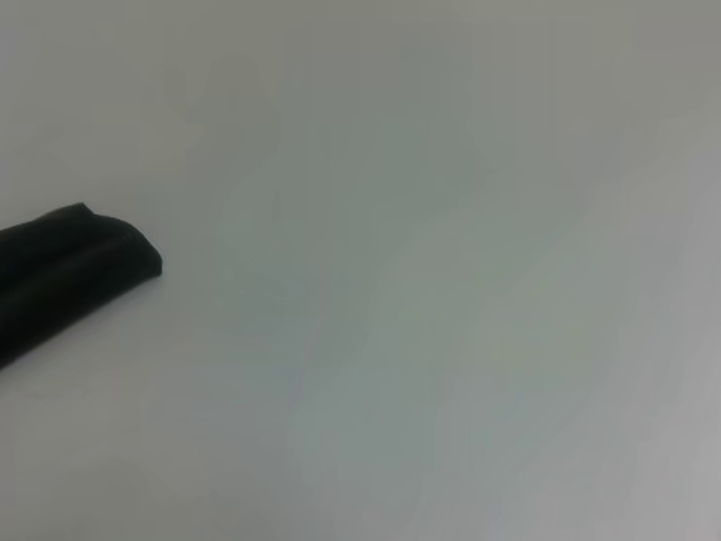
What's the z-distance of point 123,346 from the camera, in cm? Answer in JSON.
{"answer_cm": 44.3}
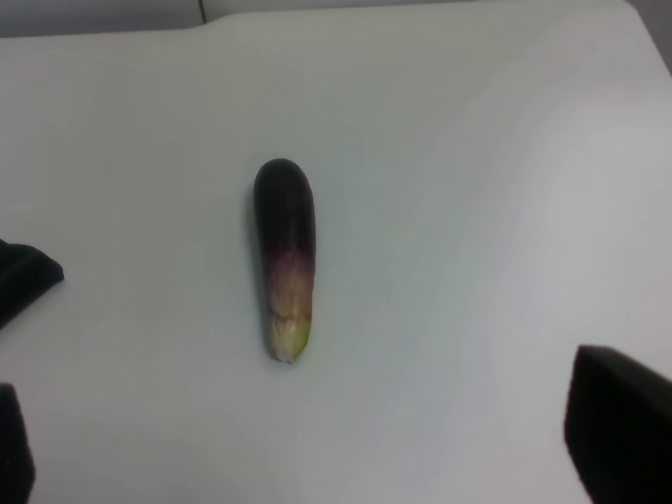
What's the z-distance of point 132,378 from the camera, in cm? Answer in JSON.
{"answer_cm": 40.2}
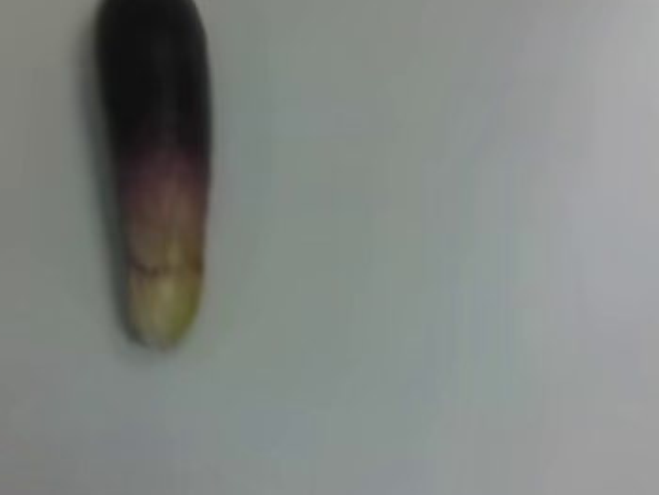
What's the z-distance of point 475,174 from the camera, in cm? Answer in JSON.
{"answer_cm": 43.5}
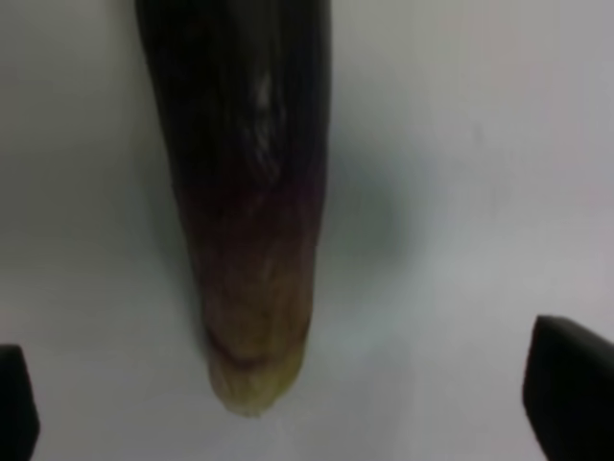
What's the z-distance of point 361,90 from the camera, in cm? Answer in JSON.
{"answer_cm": 16.3}
